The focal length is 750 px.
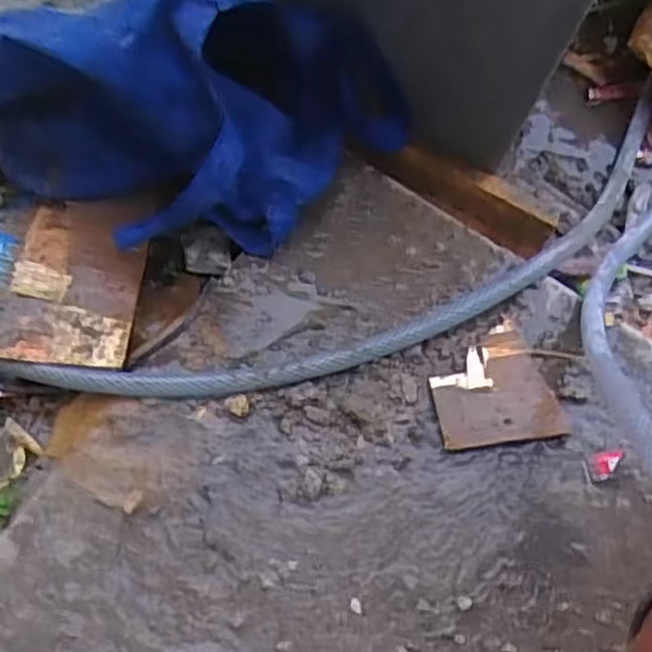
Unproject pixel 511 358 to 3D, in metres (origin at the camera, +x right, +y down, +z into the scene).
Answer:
(0.160, 0.029, 0.646)

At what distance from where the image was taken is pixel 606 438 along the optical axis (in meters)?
0.626

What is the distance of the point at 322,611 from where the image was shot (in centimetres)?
56.3

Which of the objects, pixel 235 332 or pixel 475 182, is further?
pixel 475 182

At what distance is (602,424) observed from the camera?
2.070 feet

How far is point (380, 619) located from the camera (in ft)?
1.838

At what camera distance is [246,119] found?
0.635 metres

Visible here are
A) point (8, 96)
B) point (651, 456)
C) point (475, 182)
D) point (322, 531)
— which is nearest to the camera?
point (651, 456)

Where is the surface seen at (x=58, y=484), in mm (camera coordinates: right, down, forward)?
(-214, 128, 598)

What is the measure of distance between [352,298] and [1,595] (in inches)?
14.58

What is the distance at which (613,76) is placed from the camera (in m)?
0.965

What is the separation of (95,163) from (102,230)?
5.9 cm

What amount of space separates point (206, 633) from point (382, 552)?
0.486 ft

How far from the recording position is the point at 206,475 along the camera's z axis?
0.603 meters

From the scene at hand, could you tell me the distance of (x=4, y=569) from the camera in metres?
0.574

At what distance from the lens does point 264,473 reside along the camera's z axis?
1.976 ft

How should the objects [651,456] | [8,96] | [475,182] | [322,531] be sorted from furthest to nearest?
[475,182] → [8,96] → [322,531] → [651,456]

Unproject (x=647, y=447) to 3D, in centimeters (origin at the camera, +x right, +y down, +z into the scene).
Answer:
(19.4, 7.4, 44.6)

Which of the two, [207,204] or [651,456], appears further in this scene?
[207,204]

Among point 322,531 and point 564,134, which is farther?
point 564,134

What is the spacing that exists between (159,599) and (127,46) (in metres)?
0.414

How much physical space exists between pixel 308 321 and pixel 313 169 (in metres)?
0.146

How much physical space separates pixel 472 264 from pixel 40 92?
39.5cm
